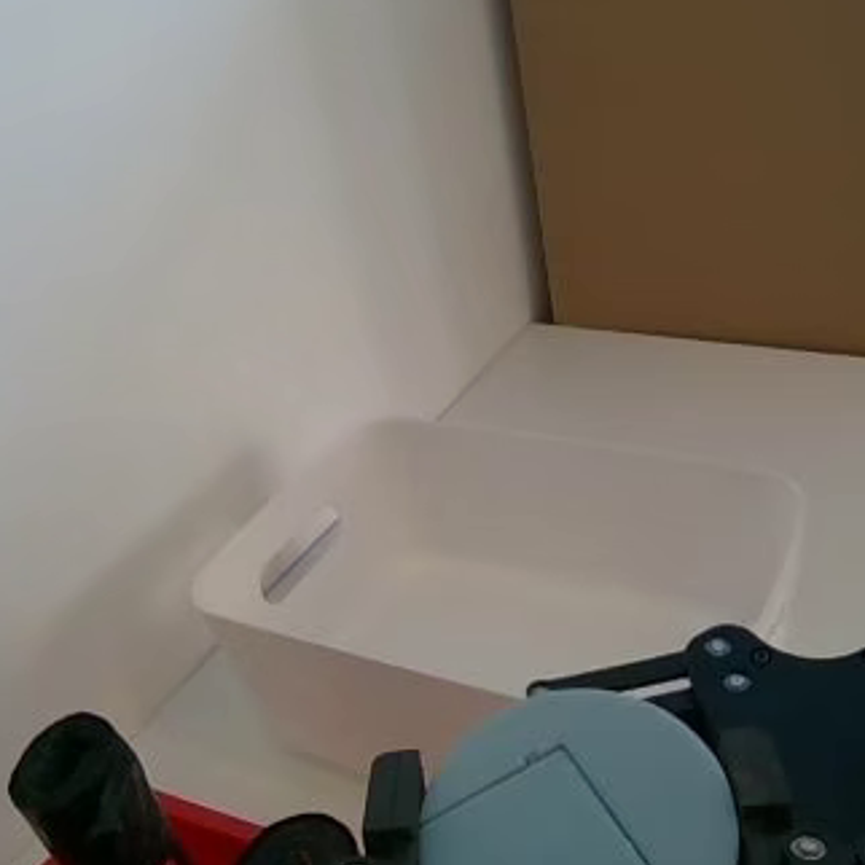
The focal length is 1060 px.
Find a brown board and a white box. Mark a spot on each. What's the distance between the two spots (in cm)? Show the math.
Brown board: at (815, 28), depth ≈ 76.7 cm
White box: at (452, 565), depth ≈ 72.1 cm
Gap in the image plane ≈ 46.4 cm
Depth gap = 76.7 - 72.1 = 4.6 cm
Total distance = sqrt(gap in the image plane^2 + depth gap^2) = sqrt(46.4^2 + 4.6^2) = 46.6 cm
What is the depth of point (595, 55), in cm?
85.5
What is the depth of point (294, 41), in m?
0.683
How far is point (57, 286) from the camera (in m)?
0.556
